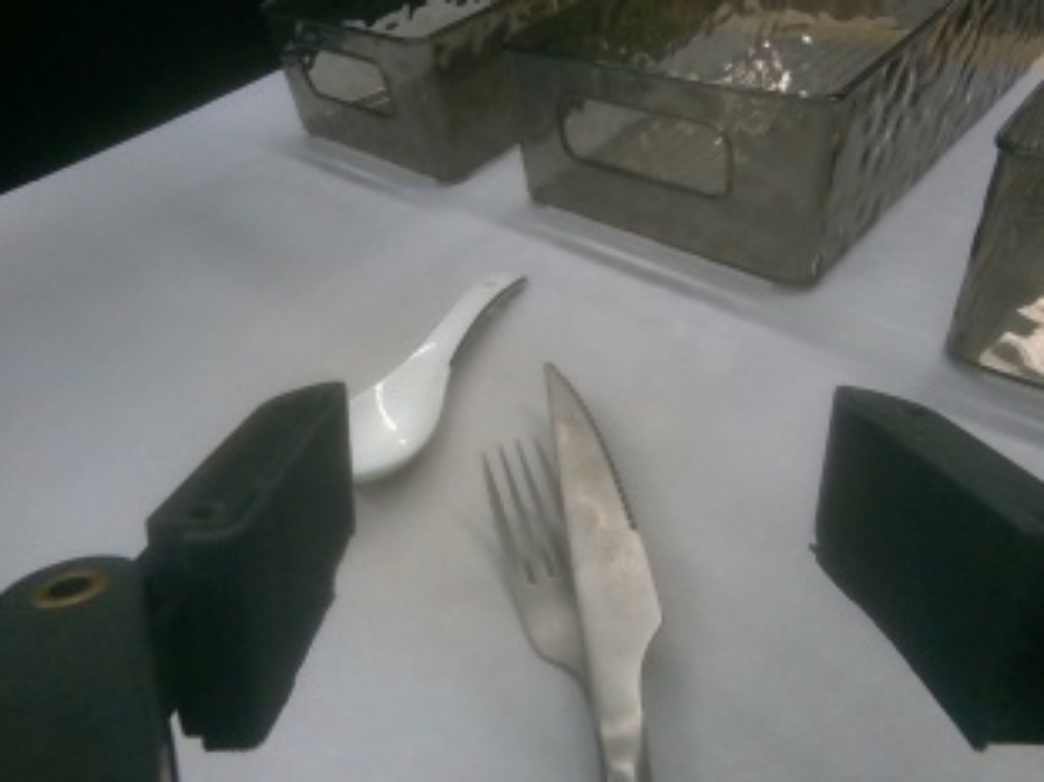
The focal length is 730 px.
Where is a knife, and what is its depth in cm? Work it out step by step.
Location: (622, 619)
Edges: (575, 575), (649, 564)
Size in pixels = √((649 − 575)² + (575 − 564)²) = 75 px
Real size ≈ 1.9 cm
Distance = focal length × real size / size in pixels = 730 × 1.9 / 75 = 18.5 cm
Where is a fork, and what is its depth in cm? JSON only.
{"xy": [532, 542], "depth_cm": 21.8}
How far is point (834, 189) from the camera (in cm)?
25.3
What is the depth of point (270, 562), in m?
0.074
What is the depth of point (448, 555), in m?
0.220
